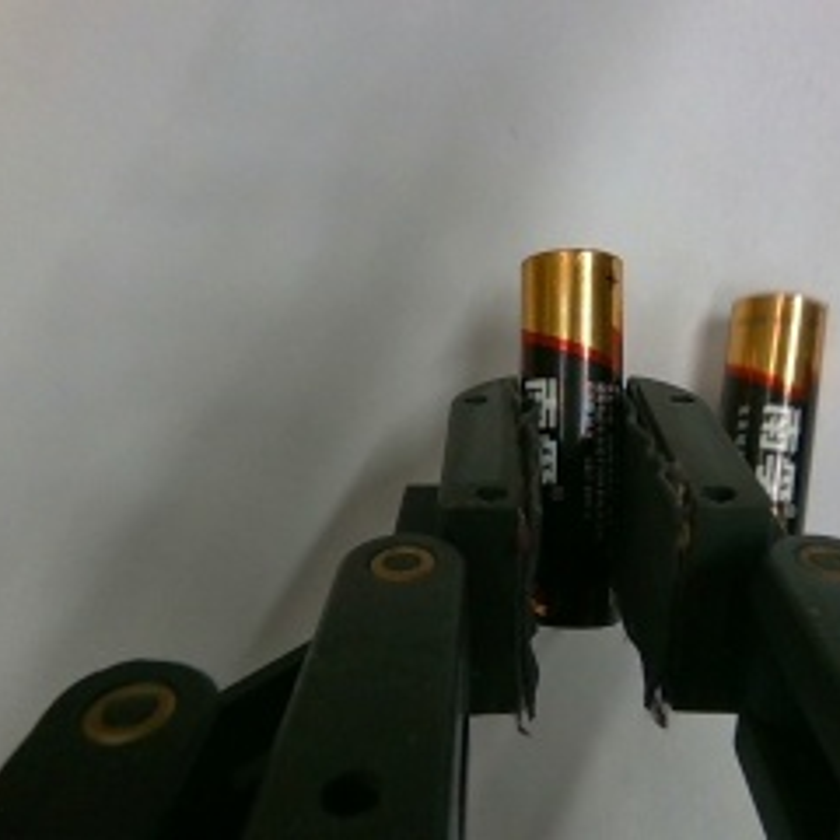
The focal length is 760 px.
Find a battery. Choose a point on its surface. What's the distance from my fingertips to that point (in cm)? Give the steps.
Where the fingertips would meet: pixel (565, 471), depth ~ 11.4 cm
Battery: pixel (575, 274), depth ~ 8.6 cm
Ahead = object depth - fingertip depth = 8.6 - 11.4 = -2.8 cm
Right of the fingertips ~ -0.1 cm
Down from the fingertips ~ -2.4 cm
Straight-line distance = sqrt(ahead**2 + right**2 + down**2) = sqrt((-2.8)**2 + (-0.1)**2 + (-2.4)**2) = 3.7 cm
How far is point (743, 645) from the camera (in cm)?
7.3
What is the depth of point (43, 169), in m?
0.128
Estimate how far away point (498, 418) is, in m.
0.089
